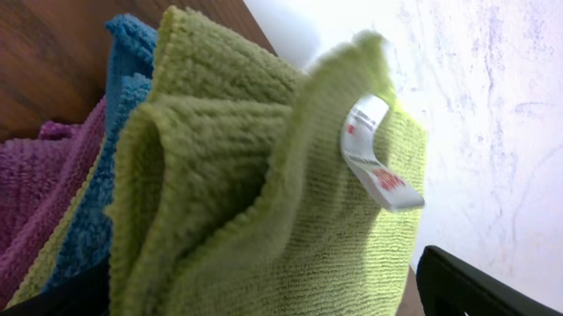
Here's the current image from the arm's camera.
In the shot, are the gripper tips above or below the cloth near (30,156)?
Below
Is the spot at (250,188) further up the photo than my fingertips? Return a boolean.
True
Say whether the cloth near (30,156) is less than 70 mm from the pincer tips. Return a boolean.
False
